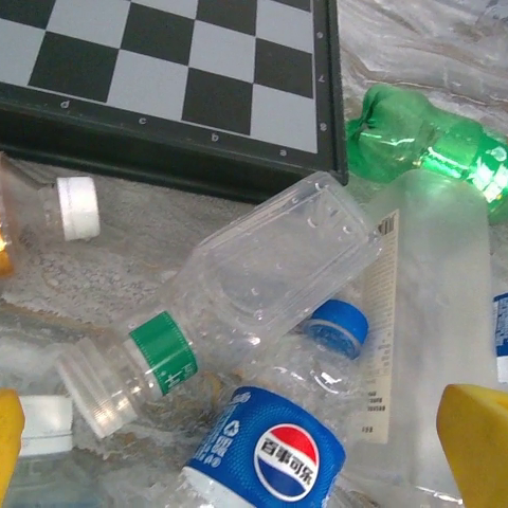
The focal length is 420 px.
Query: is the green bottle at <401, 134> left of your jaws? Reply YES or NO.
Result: NO
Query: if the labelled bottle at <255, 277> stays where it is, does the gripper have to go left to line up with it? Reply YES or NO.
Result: NO
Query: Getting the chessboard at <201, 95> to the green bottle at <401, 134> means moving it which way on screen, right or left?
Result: right
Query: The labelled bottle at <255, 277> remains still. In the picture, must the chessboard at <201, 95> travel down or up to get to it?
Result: down
